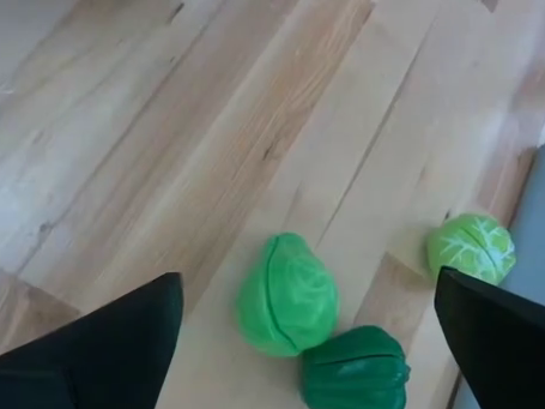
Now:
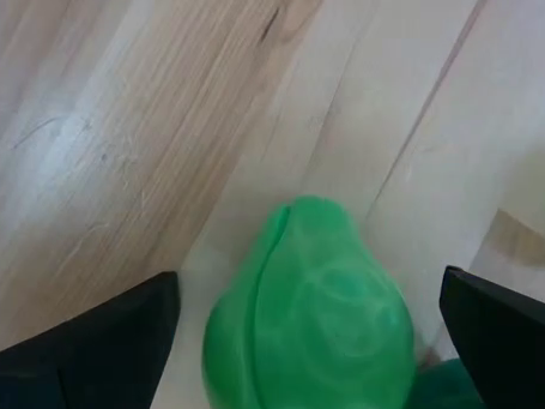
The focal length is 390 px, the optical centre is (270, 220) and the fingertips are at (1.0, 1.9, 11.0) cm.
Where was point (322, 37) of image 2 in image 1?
[293, 157]
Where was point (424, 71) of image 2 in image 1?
[344, 174]
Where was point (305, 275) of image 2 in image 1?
[290, 260]
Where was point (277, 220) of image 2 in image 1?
[273, 241]
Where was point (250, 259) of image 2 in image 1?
[259, 259]
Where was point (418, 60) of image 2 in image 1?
[341, 170]
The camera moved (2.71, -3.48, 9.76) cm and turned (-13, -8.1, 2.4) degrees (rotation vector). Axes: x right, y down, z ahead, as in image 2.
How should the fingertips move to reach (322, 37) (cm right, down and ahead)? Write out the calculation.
Same point in image 1: (293, 157)
Lens distortion: small
Without the rotation = (293, 157) rotated by (13, 8.1, -2.4) degrees = (348, 56)
Disparity in x = 348 - 322 = 26 px
Pixels from centre = 348 - 270 = 78 px
Depth = (focal length * move right - pixels from centre * move ahead) / disparity = (390 * 2.71 - 78 * 9.76) / 26 = (1056.9 - 761.28) / 26 = 295.62 / 26 = 11.4 cm
Right of the camera = (x - centre x) * depth / focal length = (322 - 270) * 11.4 / 390 = 1.5 cm
Down from the camera = (y - centre y) * depth / focal length = (37 - 220) * 11.4 / 390 = -5.3 cm
From the fingertips = (right, down, depth) - fingertips = (1.5, -5.3, 11.4) - (1.0, 1.9, 11.0) = (0.5, -7.2, 0.4) cm
Between the fingers? no
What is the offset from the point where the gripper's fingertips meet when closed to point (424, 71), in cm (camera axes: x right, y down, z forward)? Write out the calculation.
Same point in image 1: (344, 174)
Lens distortion: small, but the parallax is too slight for a reliable depth
Depth by eye: about 12.2 cm
Right of the camera = (x - centre x) * depth / focal length = (424 - 270) * 12.2 / 390 = 4.8 cm
Down from the camera = (y - centre y) * depth / focal length = (71 - 220) * 12.2 / 390 = -4.7 cm
From the fingertips = (right, down, depth) - fingertips = (4.8, -4.7, 12.2) - (1.0, 1.9, 11.0) = (3.8, -6.6, 1.2) cm
Between the fingers? no
